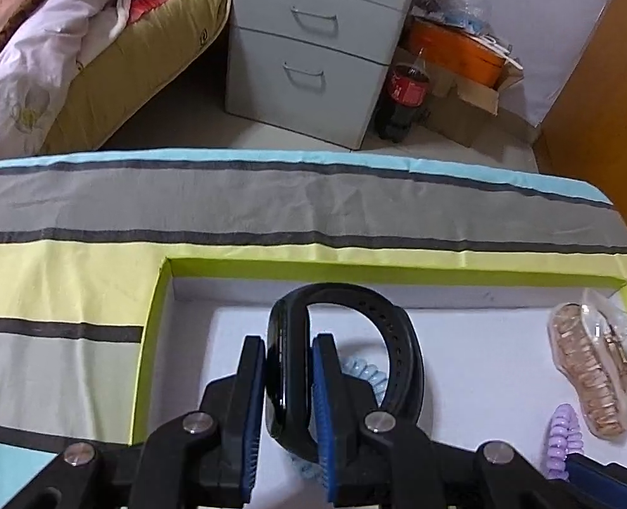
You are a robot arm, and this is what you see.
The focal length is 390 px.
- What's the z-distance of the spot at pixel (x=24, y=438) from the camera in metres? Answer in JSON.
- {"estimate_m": 0.115}
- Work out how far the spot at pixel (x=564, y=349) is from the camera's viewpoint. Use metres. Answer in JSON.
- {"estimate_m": 0.182}
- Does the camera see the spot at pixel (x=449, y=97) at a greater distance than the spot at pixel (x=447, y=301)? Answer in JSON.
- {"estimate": true}
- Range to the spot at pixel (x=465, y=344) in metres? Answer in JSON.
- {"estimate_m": 0.183}
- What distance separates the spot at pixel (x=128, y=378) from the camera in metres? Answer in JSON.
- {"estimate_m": 0.143}
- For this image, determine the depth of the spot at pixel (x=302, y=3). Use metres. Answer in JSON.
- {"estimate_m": 0.712}
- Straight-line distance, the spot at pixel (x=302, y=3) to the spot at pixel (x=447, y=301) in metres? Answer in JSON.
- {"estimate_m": 0.774}
